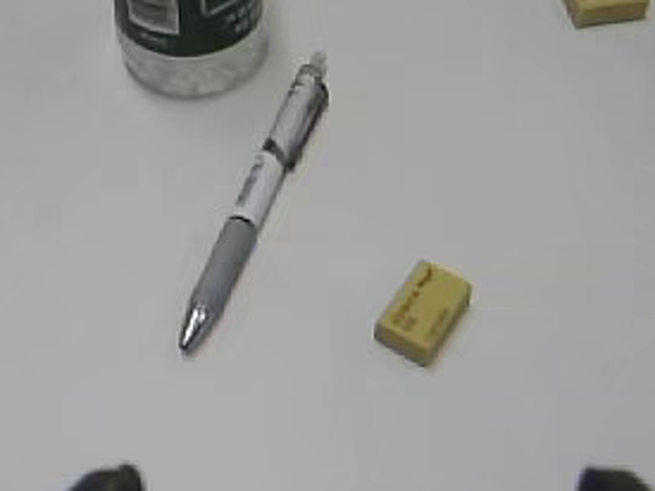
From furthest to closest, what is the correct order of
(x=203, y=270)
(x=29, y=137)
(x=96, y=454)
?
1. (x=29, y=137)
2. (x=203, y=270)
3. (x=96, y=454)

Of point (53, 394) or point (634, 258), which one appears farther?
point (634, 258)

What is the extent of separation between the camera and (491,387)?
396mm

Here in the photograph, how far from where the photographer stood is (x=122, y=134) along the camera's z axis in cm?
46.1

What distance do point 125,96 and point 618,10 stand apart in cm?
21.1

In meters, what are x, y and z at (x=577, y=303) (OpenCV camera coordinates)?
(0.089, 0.021, 0.417)

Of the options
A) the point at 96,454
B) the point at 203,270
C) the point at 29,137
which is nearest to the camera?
the point at 96,454

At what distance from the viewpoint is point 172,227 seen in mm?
434

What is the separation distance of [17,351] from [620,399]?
20.5 centimetres

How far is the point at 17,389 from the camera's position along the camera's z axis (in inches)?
15.42

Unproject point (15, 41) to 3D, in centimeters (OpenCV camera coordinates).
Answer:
(-13.1, -8.5, 49.1)

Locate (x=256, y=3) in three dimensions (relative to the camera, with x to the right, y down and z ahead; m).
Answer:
(-0.028, -0.094, 0.454)

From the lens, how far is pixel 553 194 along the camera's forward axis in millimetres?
447

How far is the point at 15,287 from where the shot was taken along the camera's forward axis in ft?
1.367

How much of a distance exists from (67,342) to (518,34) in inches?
9.13

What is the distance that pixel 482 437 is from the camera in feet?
1.261

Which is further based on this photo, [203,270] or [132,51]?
[132,51]

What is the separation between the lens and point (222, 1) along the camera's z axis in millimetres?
435

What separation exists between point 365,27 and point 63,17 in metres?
0.129

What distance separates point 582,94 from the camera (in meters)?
0.480

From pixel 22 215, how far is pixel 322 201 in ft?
0.367

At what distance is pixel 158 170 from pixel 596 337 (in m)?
0.175

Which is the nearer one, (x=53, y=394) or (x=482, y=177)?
(x=53, y=394)
